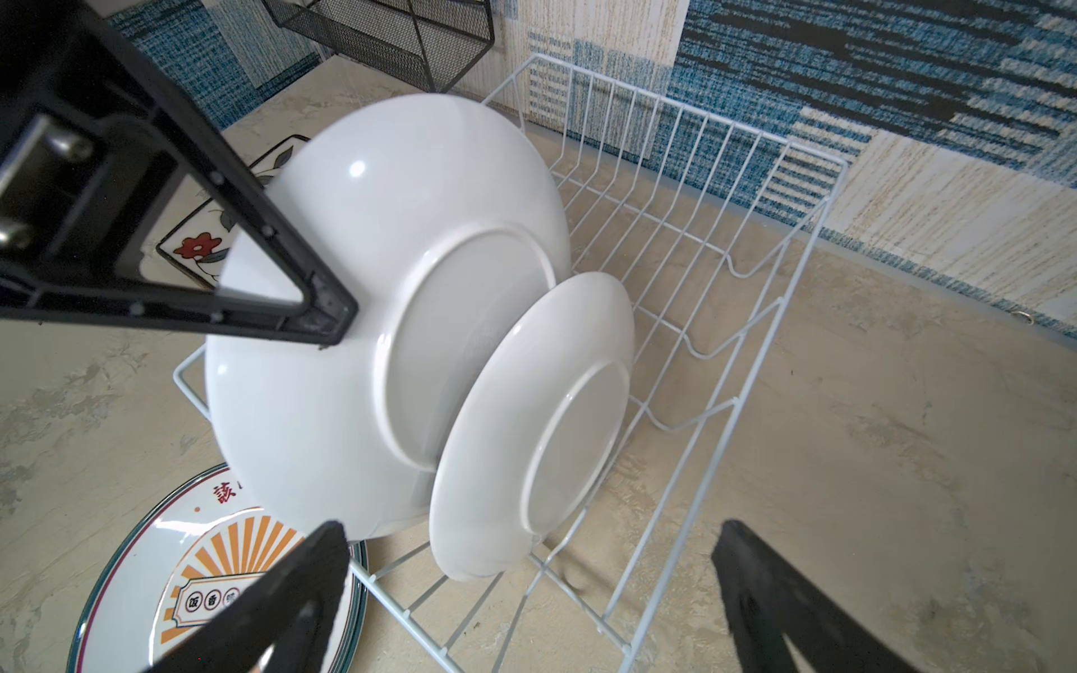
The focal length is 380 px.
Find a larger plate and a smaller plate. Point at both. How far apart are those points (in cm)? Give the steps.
Larger plate: at (326, 379), depth ≈ 12.6 cm
Smaller plate: at (525, 425), depth ≈ 16.2 cm
Difference across the image ≈ 6.9 cm
Depth difference = 16.2 - 12.6 = 3.6 cm
Distance = √(difference across the image² + depth difference²) = √(6.9² + 3.6²) = 7.8 cm
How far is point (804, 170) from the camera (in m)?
0.425
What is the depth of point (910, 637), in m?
0.270
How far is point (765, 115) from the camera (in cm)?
41.0
